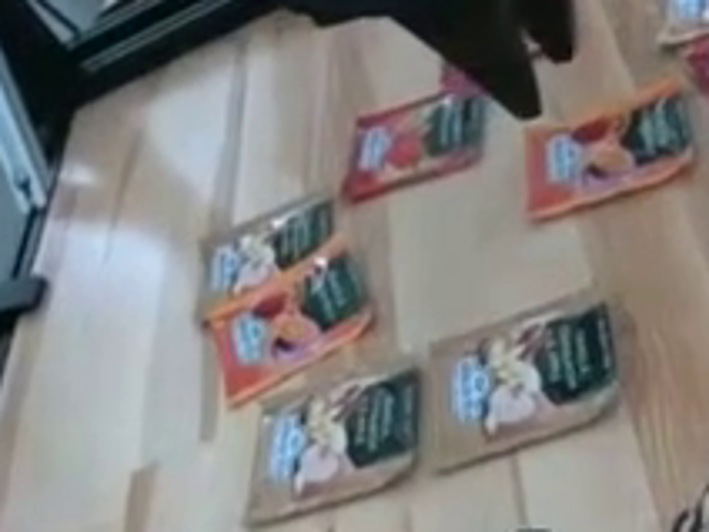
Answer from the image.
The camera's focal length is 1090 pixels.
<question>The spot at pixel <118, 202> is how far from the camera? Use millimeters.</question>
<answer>682 millimeters</answer>
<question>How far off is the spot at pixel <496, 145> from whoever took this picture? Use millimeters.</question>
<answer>528 millimeters</answer>
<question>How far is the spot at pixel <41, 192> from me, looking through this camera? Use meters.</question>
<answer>0.73 meters</answer>
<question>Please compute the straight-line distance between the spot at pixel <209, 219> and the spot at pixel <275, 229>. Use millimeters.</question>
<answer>57 millimeters</answer>
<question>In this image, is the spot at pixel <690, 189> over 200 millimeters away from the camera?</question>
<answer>yes</answer>
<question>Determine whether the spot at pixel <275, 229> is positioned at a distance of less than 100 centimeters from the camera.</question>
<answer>yes</answer>
